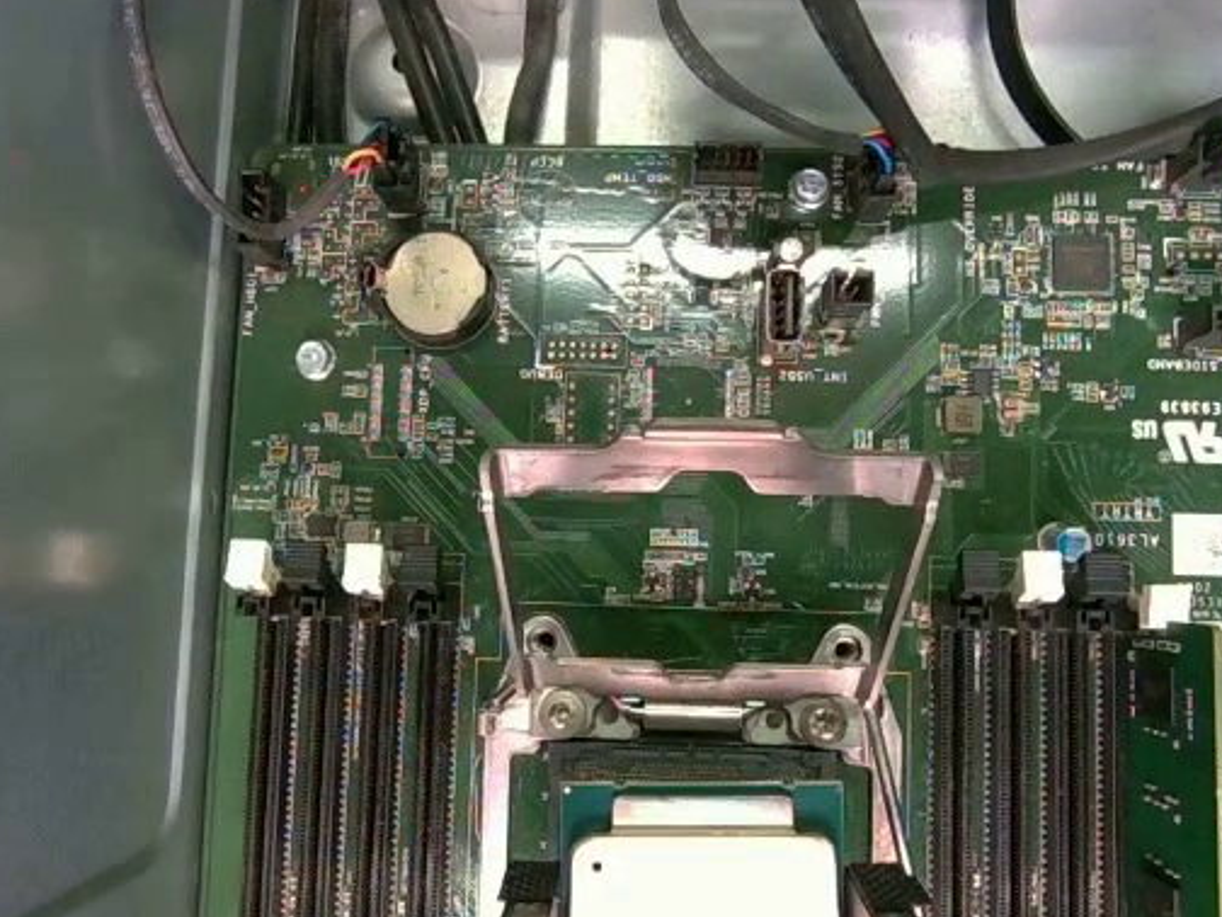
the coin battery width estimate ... 0.9 inches.
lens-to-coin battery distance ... 7.1 inches.
